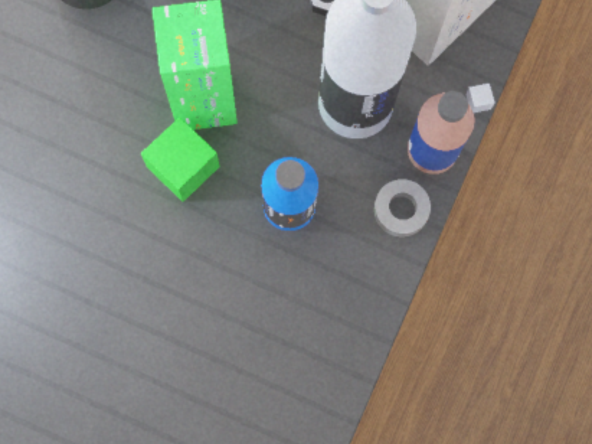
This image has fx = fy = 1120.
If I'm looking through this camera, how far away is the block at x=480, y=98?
4.2 ft

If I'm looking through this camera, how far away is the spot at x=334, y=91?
3.8 ft

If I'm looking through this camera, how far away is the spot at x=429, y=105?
3.8 ft

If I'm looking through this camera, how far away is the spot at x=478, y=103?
4.2 ft

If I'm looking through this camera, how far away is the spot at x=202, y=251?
4.1 ft

